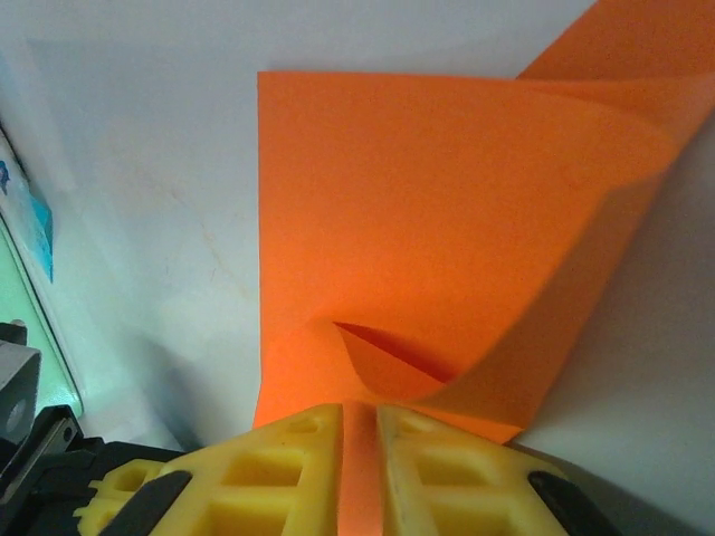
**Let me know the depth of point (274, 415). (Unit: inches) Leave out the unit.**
4.7

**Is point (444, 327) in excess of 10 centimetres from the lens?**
no

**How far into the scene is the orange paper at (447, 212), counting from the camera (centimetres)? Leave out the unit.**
6.8

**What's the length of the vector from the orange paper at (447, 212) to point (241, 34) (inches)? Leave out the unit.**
2.4

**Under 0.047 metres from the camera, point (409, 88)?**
no

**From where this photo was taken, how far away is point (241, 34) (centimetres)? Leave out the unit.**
9.2

